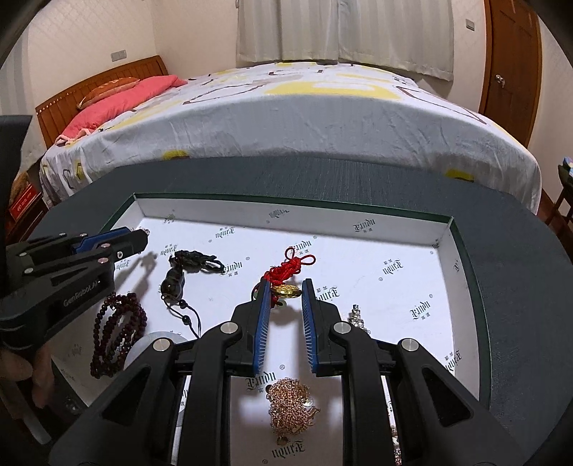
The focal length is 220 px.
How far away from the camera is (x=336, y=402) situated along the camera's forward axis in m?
0.098

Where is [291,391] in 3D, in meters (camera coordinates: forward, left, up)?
(0.101, -0.003, -0.091)

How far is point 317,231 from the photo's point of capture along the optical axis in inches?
7.45

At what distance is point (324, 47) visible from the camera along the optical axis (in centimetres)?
113.6

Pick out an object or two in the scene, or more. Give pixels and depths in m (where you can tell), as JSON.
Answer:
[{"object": "black cord pendant", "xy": [176, 280]}, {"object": "dark red bead string", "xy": [114, 333]}, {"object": "gold charm", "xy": [286, 291], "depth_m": 0.128}]

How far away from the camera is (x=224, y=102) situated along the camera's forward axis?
0.359 m

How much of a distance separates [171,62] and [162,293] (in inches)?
90.53

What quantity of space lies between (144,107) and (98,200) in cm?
66.2

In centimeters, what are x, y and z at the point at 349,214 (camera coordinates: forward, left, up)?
(17.1, -5.0, 1.4)

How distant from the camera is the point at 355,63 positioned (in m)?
1.193

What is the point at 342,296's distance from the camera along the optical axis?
149mm

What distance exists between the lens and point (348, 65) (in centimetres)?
116.0

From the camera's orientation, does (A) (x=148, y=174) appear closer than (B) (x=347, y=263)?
No

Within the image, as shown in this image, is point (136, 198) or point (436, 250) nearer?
point (436, 250)

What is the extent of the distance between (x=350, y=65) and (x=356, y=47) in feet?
0.573

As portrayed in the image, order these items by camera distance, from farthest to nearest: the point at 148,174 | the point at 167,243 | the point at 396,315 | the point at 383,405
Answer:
the point at 148,174, the point at 167,243, the point at 396,315, the point at 383,405

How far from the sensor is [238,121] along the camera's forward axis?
0.361 metres

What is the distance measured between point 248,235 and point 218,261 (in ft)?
0.124
